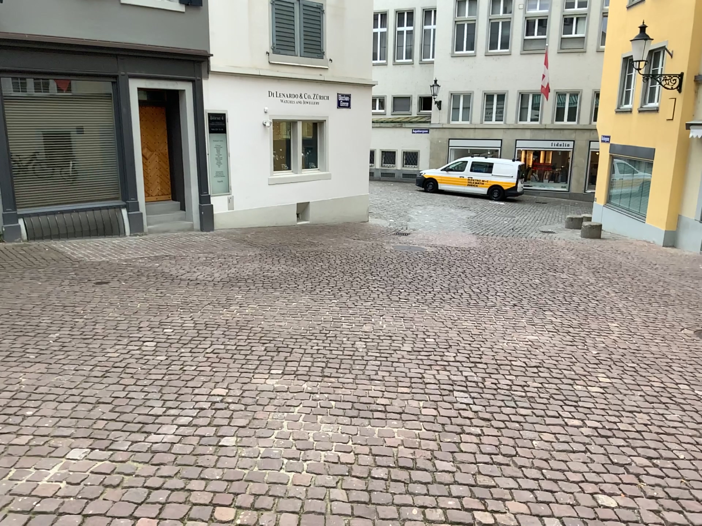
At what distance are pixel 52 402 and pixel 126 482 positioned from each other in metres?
1.21

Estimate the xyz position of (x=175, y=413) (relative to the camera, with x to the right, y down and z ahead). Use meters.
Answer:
(-1.02, 0.91, 3.53)

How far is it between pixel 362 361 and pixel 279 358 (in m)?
0.68

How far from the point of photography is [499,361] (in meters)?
4.97

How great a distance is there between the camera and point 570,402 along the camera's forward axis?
13.5ft

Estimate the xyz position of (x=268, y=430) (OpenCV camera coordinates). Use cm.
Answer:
(-44, 96, 335)

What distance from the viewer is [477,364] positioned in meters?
4.87

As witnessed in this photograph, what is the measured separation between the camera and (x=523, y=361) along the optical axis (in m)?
5.00

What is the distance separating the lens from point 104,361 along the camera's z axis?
4.56 metres

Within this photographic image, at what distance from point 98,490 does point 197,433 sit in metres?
0.69

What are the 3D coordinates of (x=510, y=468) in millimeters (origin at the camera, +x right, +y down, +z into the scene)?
(875, 1090, 3100)

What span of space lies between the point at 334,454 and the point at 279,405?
718mm

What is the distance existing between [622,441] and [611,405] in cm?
62

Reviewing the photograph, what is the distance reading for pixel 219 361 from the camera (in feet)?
15.2

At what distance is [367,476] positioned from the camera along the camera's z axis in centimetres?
290

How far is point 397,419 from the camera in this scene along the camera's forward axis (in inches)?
142

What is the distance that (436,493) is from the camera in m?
2.80
